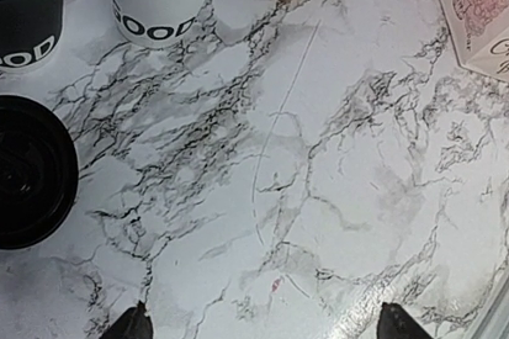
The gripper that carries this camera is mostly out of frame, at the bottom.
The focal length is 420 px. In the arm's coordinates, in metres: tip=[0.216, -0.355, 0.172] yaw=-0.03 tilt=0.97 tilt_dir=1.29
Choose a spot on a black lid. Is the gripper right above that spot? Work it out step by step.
Black lid: at (4, 159)
Going straight down, the gripper lands at: (175, 319)
Gap right in the picture ≈ -0.114 m
Gap up in the picture ≈ 0.082 m
Picture right, in the arm's axes = (cos(yaw), sin(yaw)) = (cos(-0.03), sin(-0.03)) = (1.000, -0.030)
Picture up, in the arm's axes = (-sin(yaw), cos(yaw)) = (0.030, 1.000)
Move = gap right · picture right + gap up · picture up = -0.114 · (1.000, -0.030) + 0.082 · (0.030, 1.000) = (-0.112, 0.085) m
New position = tip + move = (0.216, -0.355) + (-0.112, 0.085) = (0.104, -0.270) m
Distance to move = √((-0.112)² + 0.085²) = 0.141 m
Lined up (within 0.02 m)? 0.141 ≥ 0.02, so no
